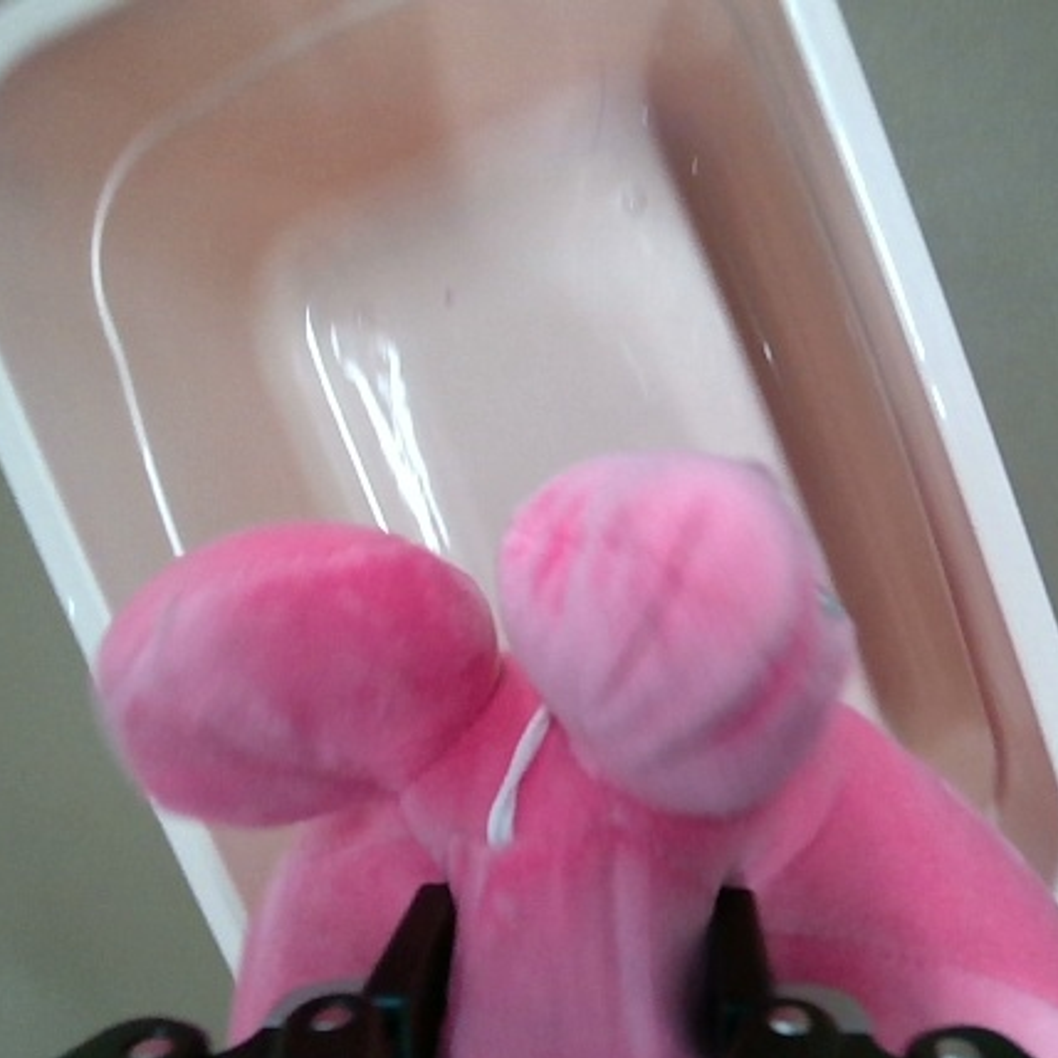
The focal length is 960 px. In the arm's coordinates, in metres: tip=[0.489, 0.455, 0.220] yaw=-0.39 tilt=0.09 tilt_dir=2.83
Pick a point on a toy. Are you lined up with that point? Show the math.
Toy: at (661, 752)
Where the gripper would land: (591, 945)
Offset right in the picture ≈ 0.013 m
Offset up in the picture ≈ 0.037 m
Picture right, in the arm's axes = (cos(yaw), sin(yaw)) = (cos(-0.39), sin(-0.39)) = (0.925, -0.380)
Picture up, in the arm's axes = (-sin(yaw), cos(yaw)) = (0.380, 0.925)
Move = offset right * picture right + offset up * picture up = 0.013 * (0.925, -0.380) + 0.037 * (0.380, 0.925) = (0.026, 0.029) m
New position = tip + move = (0.489, 0.455) + (0.026, 0.029) = (0.515, 0.484) m
Length of the move = sqrt(0.026^2 + 0.029^2) = 0.039 m
Lined up (within 0.02 m)? 0.039 >= 0.02, so no
